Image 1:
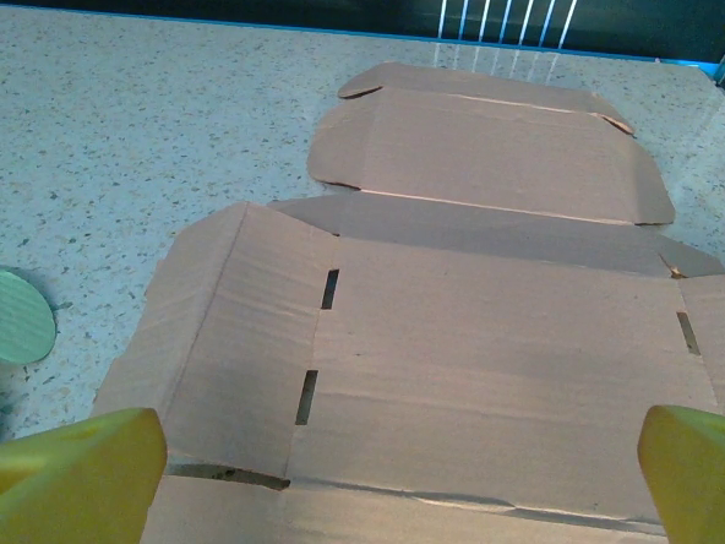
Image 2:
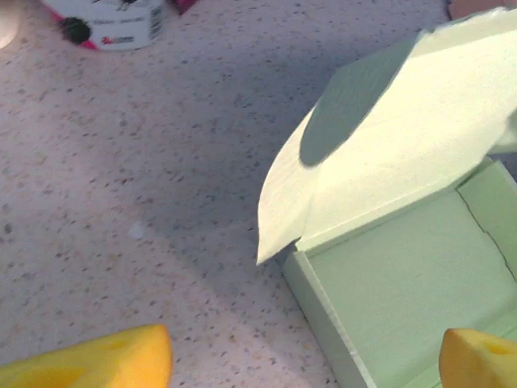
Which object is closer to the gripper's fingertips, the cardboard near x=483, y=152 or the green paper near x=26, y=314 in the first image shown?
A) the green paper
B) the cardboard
A
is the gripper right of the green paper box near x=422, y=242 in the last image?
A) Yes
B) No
B
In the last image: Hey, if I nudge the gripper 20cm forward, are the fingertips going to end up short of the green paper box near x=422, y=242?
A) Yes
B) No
B
